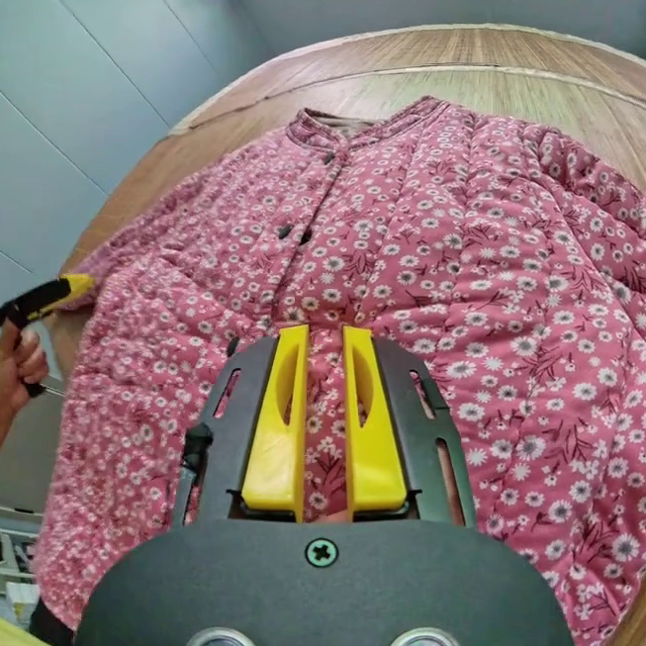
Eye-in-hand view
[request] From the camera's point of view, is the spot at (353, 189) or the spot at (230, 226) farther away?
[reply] The spot at (230, 226)
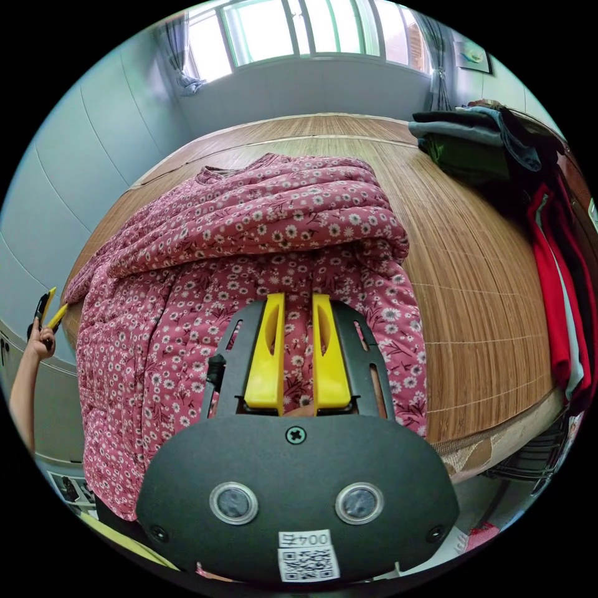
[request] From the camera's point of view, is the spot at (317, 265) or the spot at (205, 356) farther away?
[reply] The spot at (317, 265)
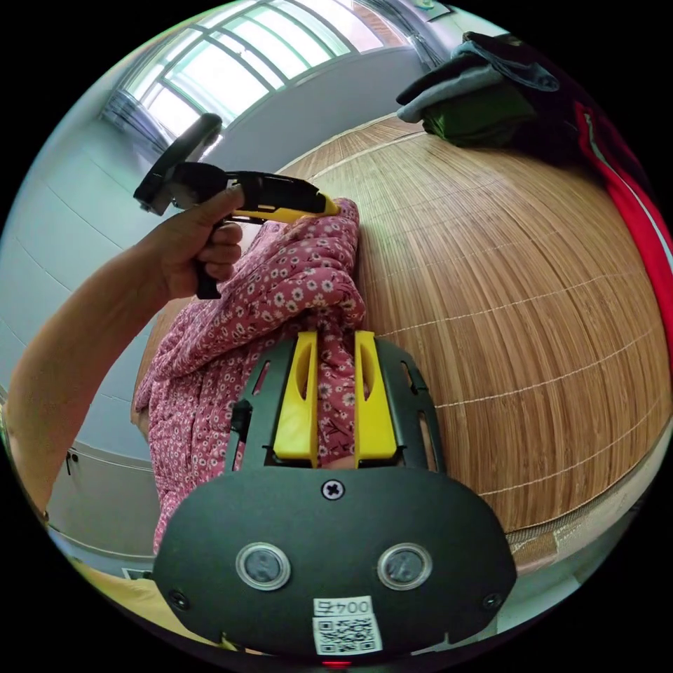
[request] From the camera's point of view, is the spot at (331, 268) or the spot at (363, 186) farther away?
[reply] The spot at (363, 186)
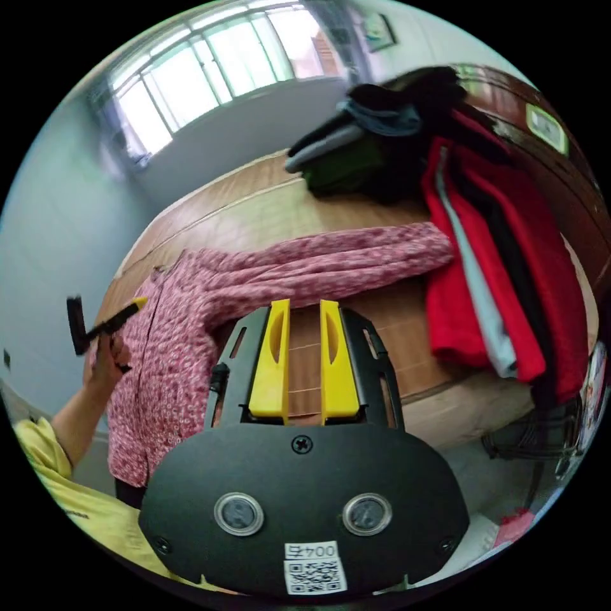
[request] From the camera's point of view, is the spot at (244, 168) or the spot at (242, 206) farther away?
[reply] The spot at (244, 168)
